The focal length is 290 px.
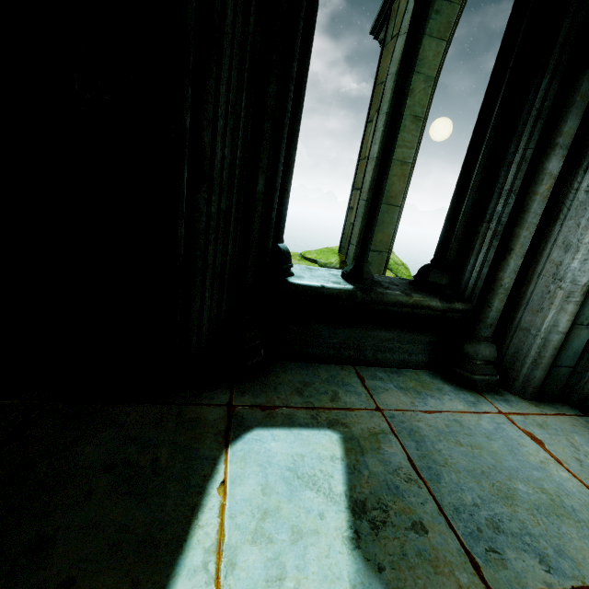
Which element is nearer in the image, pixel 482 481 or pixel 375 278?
pixel 482 481

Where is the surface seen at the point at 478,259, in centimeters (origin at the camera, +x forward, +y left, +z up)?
(265, -165, 31)

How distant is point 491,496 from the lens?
1635 mm

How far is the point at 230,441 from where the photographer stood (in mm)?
1695

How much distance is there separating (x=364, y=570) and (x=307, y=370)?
1.42m

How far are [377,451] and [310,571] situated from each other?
2.61ft

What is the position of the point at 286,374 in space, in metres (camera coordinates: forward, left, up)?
(2.43, 0.06, -0.66)

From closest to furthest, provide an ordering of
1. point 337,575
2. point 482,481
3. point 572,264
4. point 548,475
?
1. point 337,575
2. point 482,481
3. point 548,475
4. point 572,264

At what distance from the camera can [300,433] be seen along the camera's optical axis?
184 cm

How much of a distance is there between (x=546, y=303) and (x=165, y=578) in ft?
10.2

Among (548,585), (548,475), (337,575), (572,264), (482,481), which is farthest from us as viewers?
(572,264)

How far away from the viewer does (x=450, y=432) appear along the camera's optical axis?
2.08 metres

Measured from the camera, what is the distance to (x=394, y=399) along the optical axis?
92.0 inches

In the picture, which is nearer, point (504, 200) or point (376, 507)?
point (376, 507)

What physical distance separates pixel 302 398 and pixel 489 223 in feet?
7.16

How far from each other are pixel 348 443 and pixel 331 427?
5.8 inches

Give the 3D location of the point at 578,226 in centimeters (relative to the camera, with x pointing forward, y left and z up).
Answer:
(229, -221, 53)

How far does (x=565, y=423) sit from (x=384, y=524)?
6.79 feet

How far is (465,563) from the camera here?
1285 millimetres

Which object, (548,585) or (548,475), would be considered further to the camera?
(548,475)

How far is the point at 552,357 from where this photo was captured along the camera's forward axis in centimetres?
252

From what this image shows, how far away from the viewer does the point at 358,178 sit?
7.52 m

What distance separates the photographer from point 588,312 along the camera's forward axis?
8.10 feet
